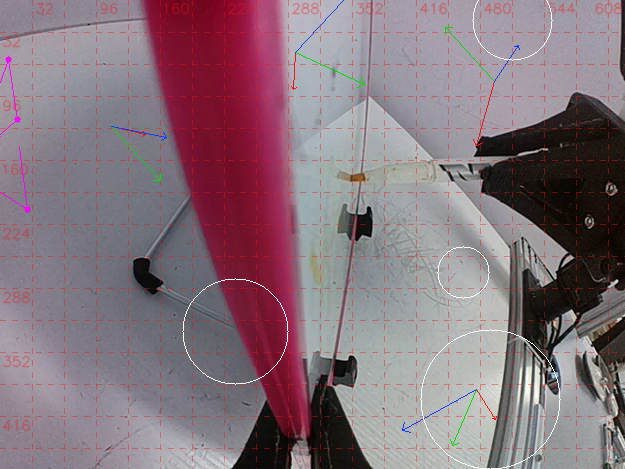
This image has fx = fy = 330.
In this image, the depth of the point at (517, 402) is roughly thirteen inches.
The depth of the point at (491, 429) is eleven inches.
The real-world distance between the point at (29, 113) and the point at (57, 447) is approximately ten inches.
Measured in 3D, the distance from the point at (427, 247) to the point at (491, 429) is ten inches.
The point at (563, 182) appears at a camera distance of five inches.
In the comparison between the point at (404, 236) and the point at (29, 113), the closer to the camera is the point at (29, 113).
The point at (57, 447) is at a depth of five inches.
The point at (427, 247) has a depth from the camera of sixteen inches.
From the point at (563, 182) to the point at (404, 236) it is eleven inches.
